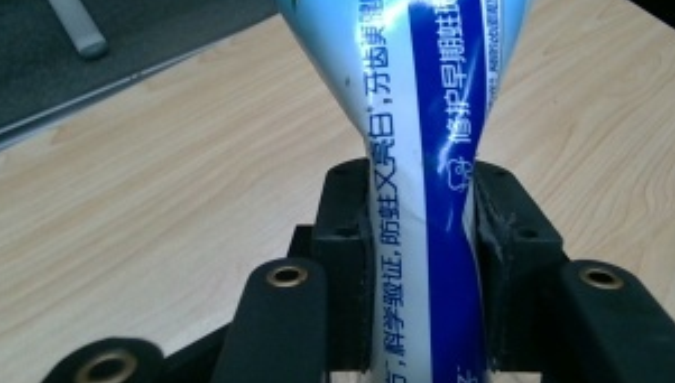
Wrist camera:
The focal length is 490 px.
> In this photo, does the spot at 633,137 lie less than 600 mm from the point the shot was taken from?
yes
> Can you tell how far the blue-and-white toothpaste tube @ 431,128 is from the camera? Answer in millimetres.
The depth is 80 mm.
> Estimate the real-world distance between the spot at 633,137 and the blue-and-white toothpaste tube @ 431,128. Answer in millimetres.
About 339 mm apart.
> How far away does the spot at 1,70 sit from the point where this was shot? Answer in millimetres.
About 1206 mm from the camera.
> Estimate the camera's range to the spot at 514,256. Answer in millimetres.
It's 76 mm away.
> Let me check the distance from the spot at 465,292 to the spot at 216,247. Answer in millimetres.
It's about 249 mm.
